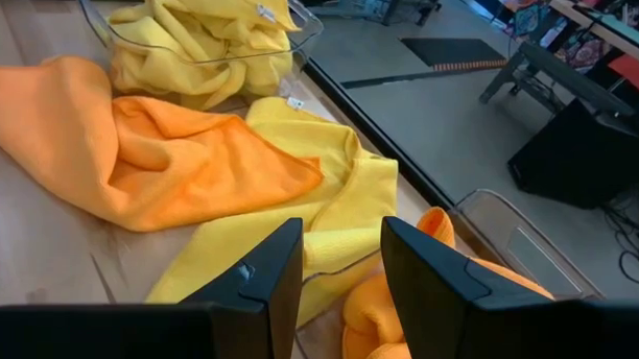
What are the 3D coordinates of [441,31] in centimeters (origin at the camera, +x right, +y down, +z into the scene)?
(126.4, -153.6, 351.2)

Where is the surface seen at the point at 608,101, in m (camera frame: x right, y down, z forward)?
(1.712, -0.461, 1.997)

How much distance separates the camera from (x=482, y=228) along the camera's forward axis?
0.42m

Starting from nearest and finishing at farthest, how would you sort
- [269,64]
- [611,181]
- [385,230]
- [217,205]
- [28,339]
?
[28,339] → [385,230] → [217,205] → [269,64] → [611,181]

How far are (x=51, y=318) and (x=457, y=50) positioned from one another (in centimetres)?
377.5

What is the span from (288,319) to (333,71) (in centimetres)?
233.2

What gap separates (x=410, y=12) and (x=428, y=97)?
4.784 ft

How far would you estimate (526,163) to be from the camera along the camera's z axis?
6.938 feet

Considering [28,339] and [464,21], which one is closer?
[28,339]

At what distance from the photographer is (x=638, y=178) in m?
1.99

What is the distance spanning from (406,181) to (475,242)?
11.4 cm

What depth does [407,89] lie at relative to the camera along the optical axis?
2471mm

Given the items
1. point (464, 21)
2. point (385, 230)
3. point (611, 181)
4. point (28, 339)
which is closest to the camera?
point (28, 339)

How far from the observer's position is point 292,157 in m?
0.39

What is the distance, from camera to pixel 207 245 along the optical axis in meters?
0.28

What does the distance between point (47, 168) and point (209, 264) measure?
15.6cm

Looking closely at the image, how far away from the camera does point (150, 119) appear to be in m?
0.34

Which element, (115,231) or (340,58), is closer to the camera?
(115,231)

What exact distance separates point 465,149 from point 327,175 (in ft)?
6.66

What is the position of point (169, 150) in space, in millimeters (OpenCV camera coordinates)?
(-131, -25, 297)

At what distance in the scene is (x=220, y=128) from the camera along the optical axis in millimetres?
394

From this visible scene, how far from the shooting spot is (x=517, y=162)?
2.18 m

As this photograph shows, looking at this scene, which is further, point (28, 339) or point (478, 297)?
point (478, 297)
